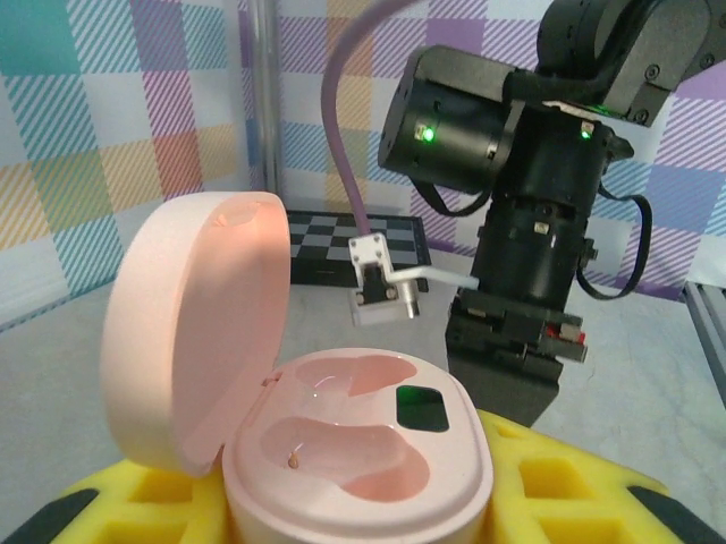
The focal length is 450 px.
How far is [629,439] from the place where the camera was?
0.379m

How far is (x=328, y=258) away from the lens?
58.6 centimetres

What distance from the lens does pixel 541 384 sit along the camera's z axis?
230mm

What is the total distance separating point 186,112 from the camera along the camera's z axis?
689 millimetres

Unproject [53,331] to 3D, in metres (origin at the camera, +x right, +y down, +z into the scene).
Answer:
(-0.336, 0.064, 0.489)

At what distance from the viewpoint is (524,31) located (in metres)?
0.629

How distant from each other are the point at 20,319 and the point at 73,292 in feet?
0.220

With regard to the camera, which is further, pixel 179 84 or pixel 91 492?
pixel 179 84

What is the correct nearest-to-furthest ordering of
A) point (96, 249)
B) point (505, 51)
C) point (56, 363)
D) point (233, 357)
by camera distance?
point (233, 357) → point (56, 363) → point (96, 249) → point (505, 51)

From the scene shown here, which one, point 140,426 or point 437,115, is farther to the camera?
point 437,115

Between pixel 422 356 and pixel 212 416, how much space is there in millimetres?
420

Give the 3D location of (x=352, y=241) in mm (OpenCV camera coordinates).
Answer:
(-2, -18, 257)

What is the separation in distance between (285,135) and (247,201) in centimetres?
83.9

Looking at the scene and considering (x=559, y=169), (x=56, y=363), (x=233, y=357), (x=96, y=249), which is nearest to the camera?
(x=233, y=357)

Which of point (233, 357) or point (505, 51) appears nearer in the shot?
point (233, 357)

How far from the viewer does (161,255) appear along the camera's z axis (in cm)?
4.9

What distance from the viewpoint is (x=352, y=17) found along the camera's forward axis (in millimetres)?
722

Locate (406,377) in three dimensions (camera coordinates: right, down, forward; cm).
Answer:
(1.0, 2.1, 9.0)

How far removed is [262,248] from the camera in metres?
0.090

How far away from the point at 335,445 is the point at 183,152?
0.721 metres

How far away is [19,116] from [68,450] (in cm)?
36.6

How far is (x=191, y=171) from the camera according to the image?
72.3 cm

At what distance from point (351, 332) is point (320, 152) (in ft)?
1.484
